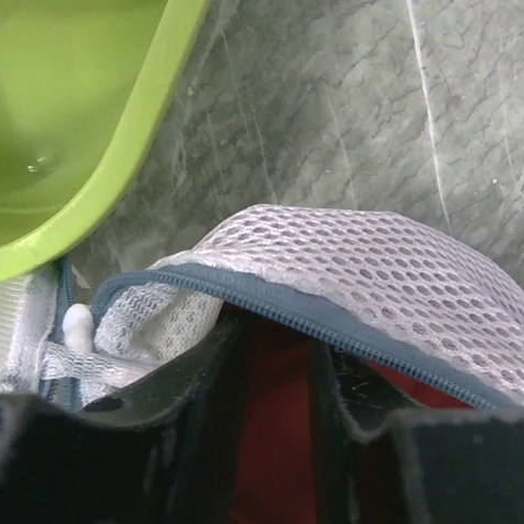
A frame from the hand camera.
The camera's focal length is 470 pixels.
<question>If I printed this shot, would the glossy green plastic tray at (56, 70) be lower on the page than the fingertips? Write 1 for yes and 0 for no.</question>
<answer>0</answer>
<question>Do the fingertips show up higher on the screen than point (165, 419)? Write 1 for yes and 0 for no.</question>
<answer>1</answer>
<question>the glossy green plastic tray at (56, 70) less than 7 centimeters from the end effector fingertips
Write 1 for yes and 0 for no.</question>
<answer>0</answer>
